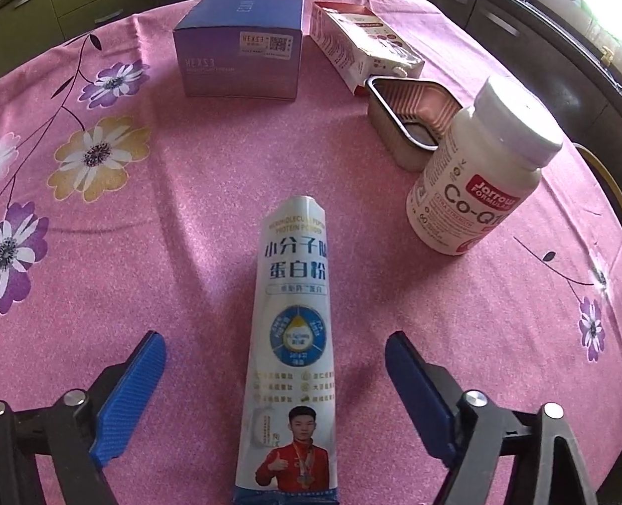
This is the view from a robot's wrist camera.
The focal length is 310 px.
Measured from the camera, the open metal tin at x=411, y=118 is 0.197 metres away.
Measured from the camera, the white-and-red carton at x=359, y=44 is 0.177 metres away.
Measured from the camera, the pink flowered tablecloth at x=127, y=277 is 0.121 metres away.
Measured from the camera, the long white-and-blue powder sachet at x=294, y=327 is 0.098 metres away.
Measured from the camera, the blue box at x=239, y=53 is 0.152 metres away.
